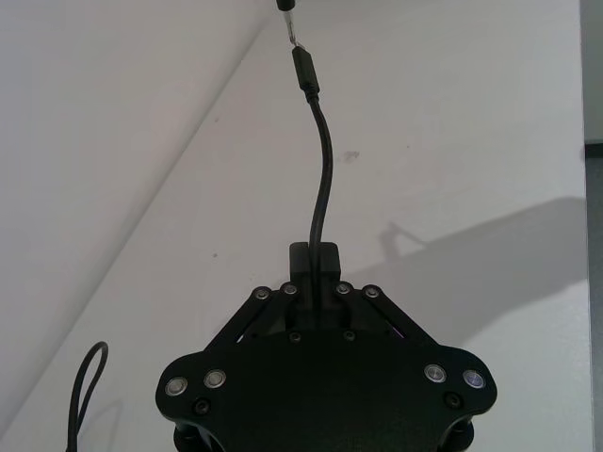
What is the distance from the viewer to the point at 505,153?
320 millimetres

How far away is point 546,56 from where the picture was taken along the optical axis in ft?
1.194

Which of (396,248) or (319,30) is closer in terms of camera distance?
(396,248)

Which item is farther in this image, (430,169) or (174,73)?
(174,73)

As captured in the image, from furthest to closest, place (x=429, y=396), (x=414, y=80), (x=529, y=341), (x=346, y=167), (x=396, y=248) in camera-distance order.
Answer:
(x=414, y=80) → (x=346, y=167) → (x=396, y=248) → (x=529, y=341) → (x=429, y=396)

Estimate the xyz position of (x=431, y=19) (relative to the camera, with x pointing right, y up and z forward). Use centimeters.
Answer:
(17.3, 28.4, 49.5)

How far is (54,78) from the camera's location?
1.375 feet

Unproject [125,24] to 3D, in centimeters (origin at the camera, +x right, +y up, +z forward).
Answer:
(-23.3, 27.2, 48.7)

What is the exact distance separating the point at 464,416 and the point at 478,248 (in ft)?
0.709

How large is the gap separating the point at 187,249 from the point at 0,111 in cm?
23.5

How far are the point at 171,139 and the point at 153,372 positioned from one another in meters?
0.366

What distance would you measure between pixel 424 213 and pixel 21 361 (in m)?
0.473

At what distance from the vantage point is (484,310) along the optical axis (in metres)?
0.255

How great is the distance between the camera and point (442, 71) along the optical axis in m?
0.423

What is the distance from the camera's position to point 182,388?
9.8cm

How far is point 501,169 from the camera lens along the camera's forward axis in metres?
0.314

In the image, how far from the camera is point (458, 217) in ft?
1.006
